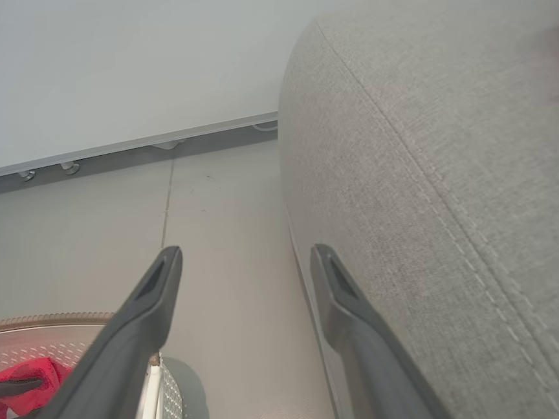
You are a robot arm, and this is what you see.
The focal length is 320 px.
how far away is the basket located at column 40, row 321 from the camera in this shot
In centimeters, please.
30.3 centimetres
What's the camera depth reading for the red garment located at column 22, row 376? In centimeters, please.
29.7 centimetres
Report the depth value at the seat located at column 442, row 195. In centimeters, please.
13.9 centimetres
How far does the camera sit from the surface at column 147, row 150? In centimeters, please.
76.9 centimetres
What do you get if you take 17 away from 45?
28
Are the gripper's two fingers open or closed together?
Open
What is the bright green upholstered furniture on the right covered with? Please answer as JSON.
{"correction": "The upholstered furniture on the right is grey, not bright green", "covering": "woven-looking fabric"}
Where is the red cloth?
The red cloth is in the basket at the lower left.
